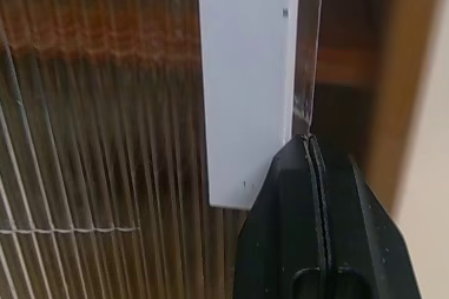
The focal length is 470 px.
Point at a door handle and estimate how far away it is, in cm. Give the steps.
Location: (248, 85)
Opposite edges: (203, 87), (294, 87)
Size in pixels = 294 − 203 = 91 px
Actual size ≈ 1.8 cm
Distance = focal length × actual size / size in pixels = 470 × 1.8 / 91 = 9.3 cm
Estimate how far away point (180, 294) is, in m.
0.138
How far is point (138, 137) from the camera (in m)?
0.112
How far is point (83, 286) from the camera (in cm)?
14.1
